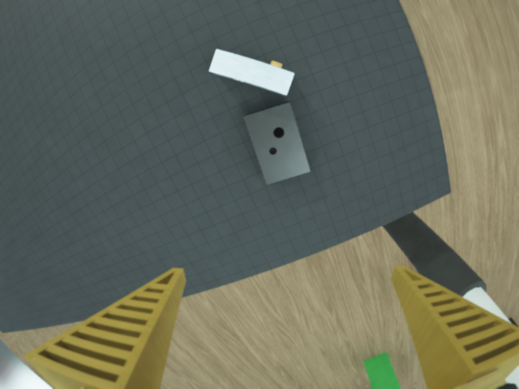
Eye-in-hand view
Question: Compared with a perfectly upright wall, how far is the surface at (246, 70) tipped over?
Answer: 90 deg

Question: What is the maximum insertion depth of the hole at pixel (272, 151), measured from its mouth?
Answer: 1 cm

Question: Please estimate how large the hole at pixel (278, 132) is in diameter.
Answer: 1 cm

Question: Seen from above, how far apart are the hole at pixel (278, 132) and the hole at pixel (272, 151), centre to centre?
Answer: 2 cm

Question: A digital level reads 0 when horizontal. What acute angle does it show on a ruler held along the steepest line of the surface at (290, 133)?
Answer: 0 deg

